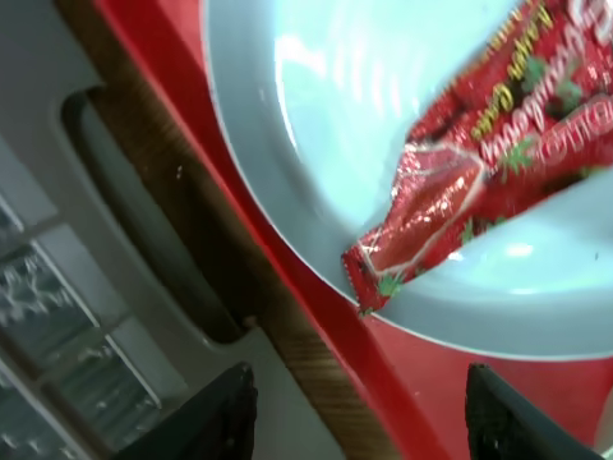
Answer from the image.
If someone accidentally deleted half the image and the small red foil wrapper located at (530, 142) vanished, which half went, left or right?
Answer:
Right.
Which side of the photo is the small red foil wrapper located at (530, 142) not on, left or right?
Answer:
Left.
